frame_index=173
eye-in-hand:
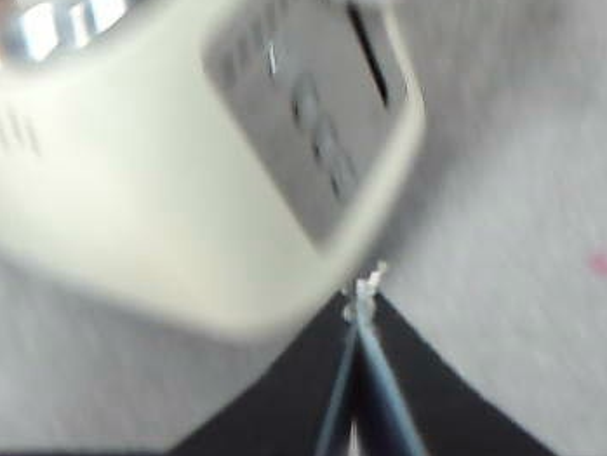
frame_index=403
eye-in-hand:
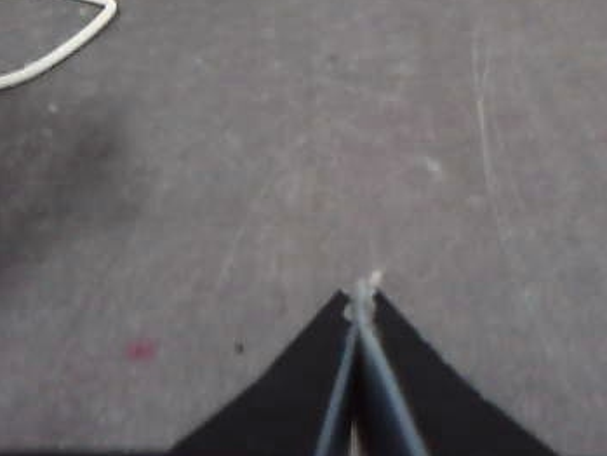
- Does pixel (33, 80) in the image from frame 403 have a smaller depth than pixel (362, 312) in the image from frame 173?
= no
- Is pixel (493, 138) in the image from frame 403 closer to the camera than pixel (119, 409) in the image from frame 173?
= no
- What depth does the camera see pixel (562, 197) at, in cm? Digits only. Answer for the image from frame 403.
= 37.4
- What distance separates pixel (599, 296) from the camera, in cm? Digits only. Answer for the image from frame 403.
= 32.0
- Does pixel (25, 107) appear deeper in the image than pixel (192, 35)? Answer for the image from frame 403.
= no
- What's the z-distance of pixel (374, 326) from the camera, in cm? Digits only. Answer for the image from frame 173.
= 11.5
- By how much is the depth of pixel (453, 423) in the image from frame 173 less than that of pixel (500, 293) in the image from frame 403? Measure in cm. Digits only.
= 23.5
